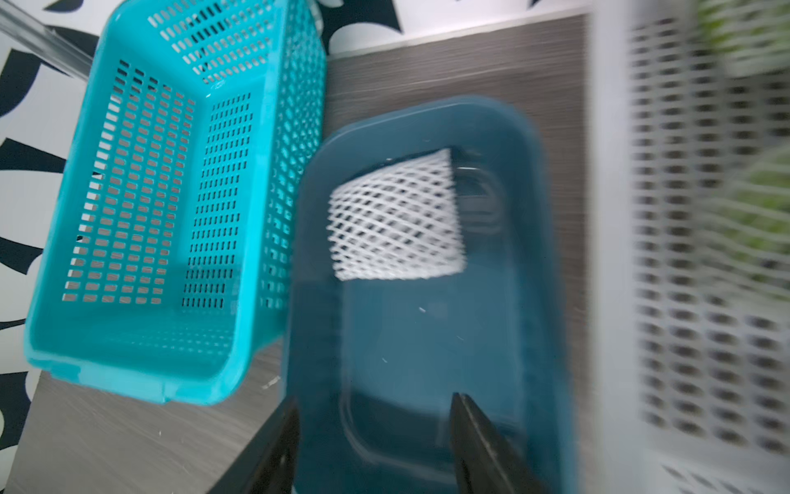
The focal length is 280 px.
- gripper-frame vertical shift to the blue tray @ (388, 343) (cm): down: 8
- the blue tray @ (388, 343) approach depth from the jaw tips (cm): 11
